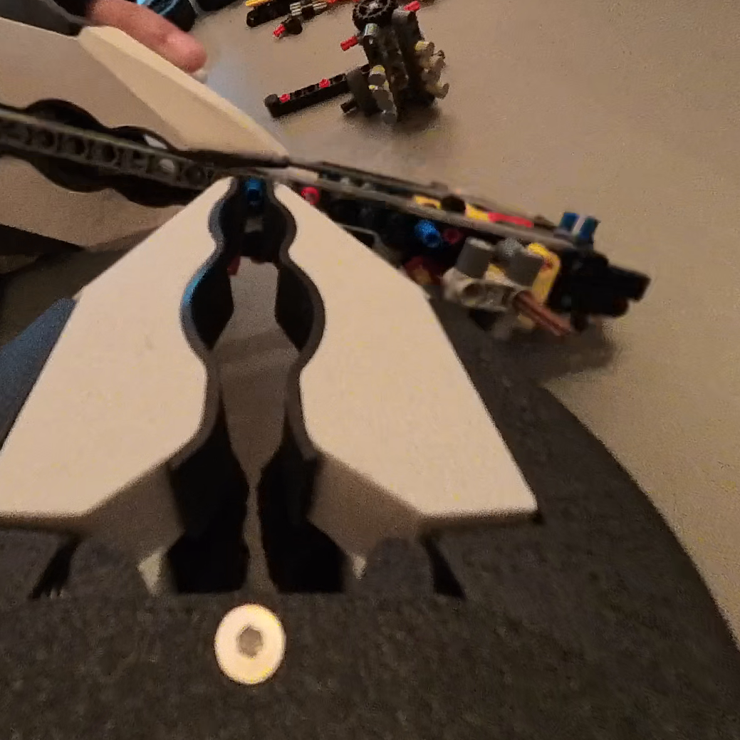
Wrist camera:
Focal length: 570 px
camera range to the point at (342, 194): 0.145m
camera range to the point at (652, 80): 0.251m
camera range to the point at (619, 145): 0.243m
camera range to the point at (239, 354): 0.251m
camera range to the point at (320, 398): 0.080m
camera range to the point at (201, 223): 0.107m
